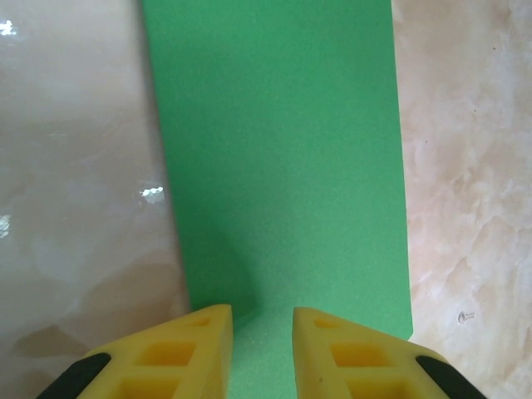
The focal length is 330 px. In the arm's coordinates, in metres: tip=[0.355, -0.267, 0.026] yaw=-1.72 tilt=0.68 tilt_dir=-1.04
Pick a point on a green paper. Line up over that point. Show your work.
Green paper: at (276, 91)
Where the gripper would land: (248, 311)
Offset right in the picture ≈ 0.009 m
Offset up in the picture ≈ 0.068 m
Picture right, in the arm's axes = (cos(yaw), sin(yaw)) = (cos(-1.72), sin(-1.72)) = (-0.149, -0.989)
Picture up, in the arm's axes = (-sin(yaw), cos(yaw)) = (0.989, -0.149)
Move = offset right × picture right + offset up × picture up = 0.009 × (-0.149, -0.989) + 0.068 × (0.989, -0.149) = (0.066, -0.019) m
New position = tip + move = (0.355, -0.267) + (0.066, -0.019) = (0.421, -0.286) m
Distance to move = √(0.066² + (-0.019)²) = 0.069 m
Lined up before moving (within 0.02 m)? 0.069 ≥ 0.02, so no
